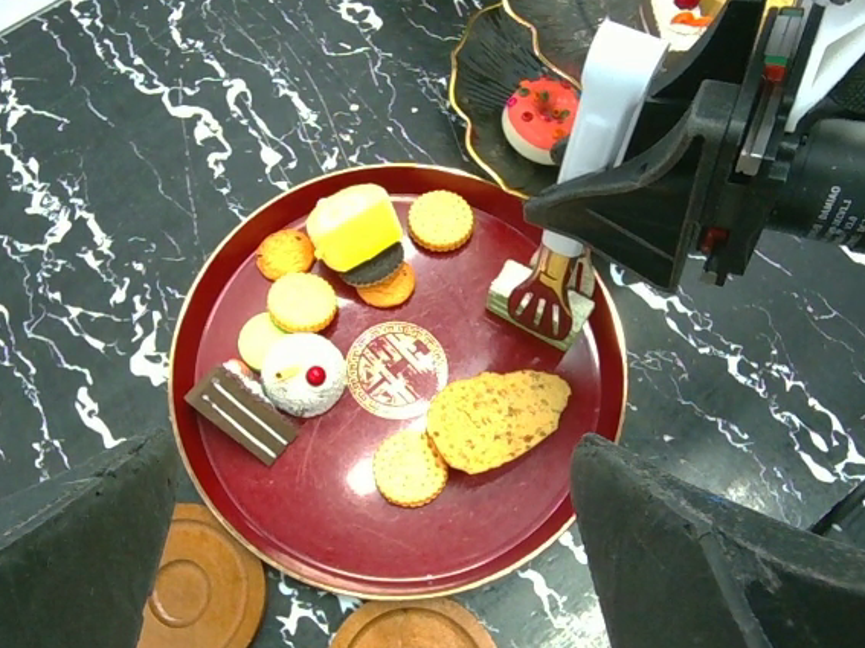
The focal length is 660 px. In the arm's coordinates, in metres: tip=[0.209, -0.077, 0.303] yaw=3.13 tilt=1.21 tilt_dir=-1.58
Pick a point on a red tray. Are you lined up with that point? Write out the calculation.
Red tray: at (305, 511)
Where the gripper would land, going straight down: (380, 537)
Gap right in the picture ≈ -0.049 m
Gap up in the picture ≈ 0.016 m
Picture right, in the arm's axes = (cos(yaw), sin(yaw)) = (cos(3.13), sin(3.13)) = (-1.000, 0.012)
Picture up, in the arm's axes = (-sin(yaw), cos(yaw)) = (-0.012, -1.000)
Move = gap right × picture right + gap up × picture up = -0.049 × (-1.000, 0.012) + 0.016 × (-0.012, -1.000) = (0.049, -0.017) m
Target = tip + move = (0.209, -0.077) + (0.049, -0.017) = (0.258, -0.094) m
Length of the move = √(0.049² + (-0.017)²) = 0.052 m
Lined up (within 0.02 m)? 0.052 ≥ 0.02, so no
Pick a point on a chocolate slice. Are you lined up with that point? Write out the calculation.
Chocolate slice: at (225, 401)
Where the gripper would land, going straight down: (380, 537)
Gap right in the picture ≈ -0.098 m
Gap up in the picture ≈ 0.080 m
Picture right, in the arm's axes = (cos(yaw), sin(yaw)) = (cos(3.13), sin(3.13)) = (-1.000, 0.012)
Picture up, in the arm's axes = (-sin(yaw), cos(yaw)) = (-0.012, -1.000)
Move = gap right × picture right + gap up × picture up = -0.098 × (-1.000, 0.012) + 0.080 × (-0.012, -1.000) = (0.097, -0.081) m
Target = tip + move = (0.209, -0.077) + (0.097, -0.081) = (0.306, -0.158) m
Length of the move = √(0.097² + (-0.081)²) = 0.126 m
Lined up (within 0.02 m)? 0.126 ≥ 0.02, so no
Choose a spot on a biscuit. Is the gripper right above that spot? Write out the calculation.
Biscuit: at (409, 468)
Where the gripper would land, going straight down: (380, 537)
Gap right in the picture ≈ 0.019 m
Gap up in the picture ≈ 0.042 m
Picture right, in the arm's axes = (cos(yaw), sin(yaw)) = (cos(3.13), sin(3.13)) = (-1.000, 0.012)
Picture up, in the arm's axes = (-sin(yaw), cos(yaw)) = (-0.012, -1.000)
Move = gap right × picture right + gap up × picture up = 0.019 × (-1.000, 0.012) + 0.042 × (-0.012, -1.000) = (-0.020, -0.042) m
Target = tip + move = (0.209, -0.077) + (-0.020, -0.042) = (0.189, -0.119) m
Length of the move = √((-0.020)² + (-0.042)²) = 0.047 m
Lined up (within 0.02 m)? 0.047 ≥ 0.02, so no
